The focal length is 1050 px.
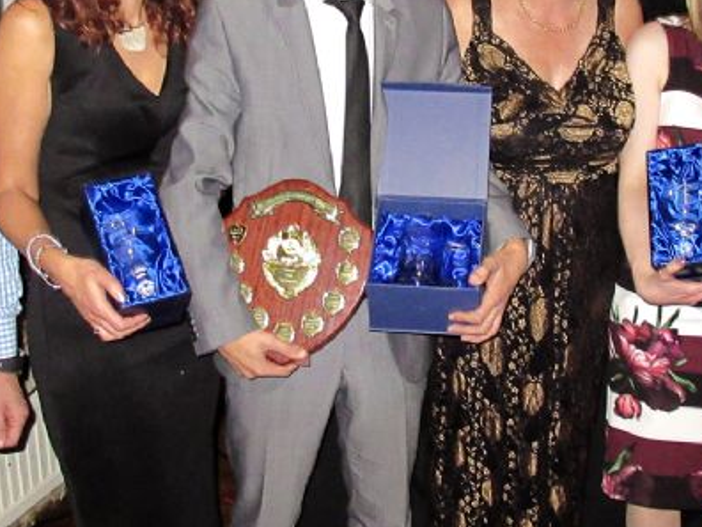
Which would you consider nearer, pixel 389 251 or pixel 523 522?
pixel 389 251

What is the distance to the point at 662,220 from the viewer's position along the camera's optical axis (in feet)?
6.62

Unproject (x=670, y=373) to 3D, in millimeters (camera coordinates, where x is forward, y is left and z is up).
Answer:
(2203, -672, -230)

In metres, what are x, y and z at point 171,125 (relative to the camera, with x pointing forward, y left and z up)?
(1.92, 0.33, 0.25)

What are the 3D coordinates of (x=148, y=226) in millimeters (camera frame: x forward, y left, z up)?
(1766, 341, 63)

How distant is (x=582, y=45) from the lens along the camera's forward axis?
2208 millimetres

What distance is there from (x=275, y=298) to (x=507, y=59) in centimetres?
73

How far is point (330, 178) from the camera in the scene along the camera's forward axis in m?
1.93

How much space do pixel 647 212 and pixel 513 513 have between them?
0.72 meters

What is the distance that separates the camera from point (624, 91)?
218 centimetres

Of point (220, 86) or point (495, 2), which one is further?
point (495, 2)

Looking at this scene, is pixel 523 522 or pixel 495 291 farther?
pixel 523 522

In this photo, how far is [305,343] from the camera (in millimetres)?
1892

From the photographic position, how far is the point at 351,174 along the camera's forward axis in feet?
6.35

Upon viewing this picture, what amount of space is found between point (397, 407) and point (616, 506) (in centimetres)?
76

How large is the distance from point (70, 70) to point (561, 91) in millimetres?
984

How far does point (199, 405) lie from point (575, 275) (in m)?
0.83

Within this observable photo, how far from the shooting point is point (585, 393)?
2.31 m

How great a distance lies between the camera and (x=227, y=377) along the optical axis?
6.58 feet

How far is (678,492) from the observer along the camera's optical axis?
226 cm

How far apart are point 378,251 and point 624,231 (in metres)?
0.62
